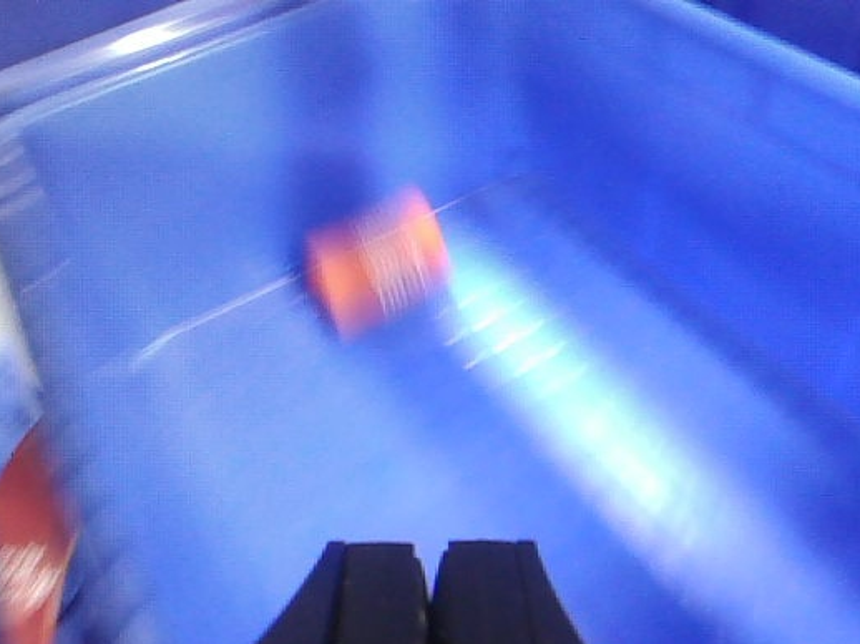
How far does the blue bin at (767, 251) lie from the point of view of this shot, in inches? Its depth is about 15.5 inches.
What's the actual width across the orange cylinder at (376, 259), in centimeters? Approximately 9.1 centimeters.
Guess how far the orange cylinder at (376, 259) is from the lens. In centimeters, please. That's 48.4 centimeters.
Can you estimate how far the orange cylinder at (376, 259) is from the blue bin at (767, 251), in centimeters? Just about 21.3 centimeters.
